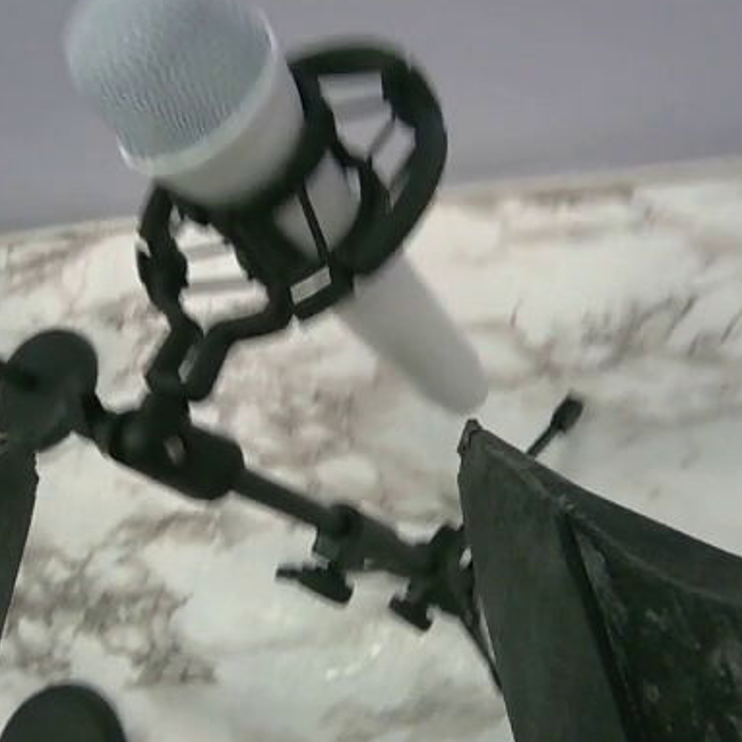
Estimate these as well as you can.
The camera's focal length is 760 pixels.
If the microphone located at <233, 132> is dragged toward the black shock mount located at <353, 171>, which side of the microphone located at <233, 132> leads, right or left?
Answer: Right
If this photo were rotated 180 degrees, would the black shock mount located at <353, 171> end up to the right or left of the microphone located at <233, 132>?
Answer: Left
